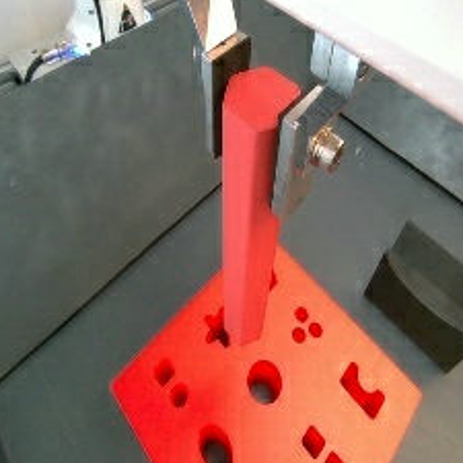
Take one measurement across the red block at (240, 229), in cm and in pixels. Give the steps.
Real size ≈ 15.6 cm
Edge pixels: (226, 329), (265, 69)
Apparent size = √((265 − 226)² + (329 − 69)²) = 263 px
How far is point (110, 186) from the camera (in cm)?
43.2
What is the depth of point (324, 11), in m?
0.076
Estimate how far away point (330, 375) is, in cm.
33.7
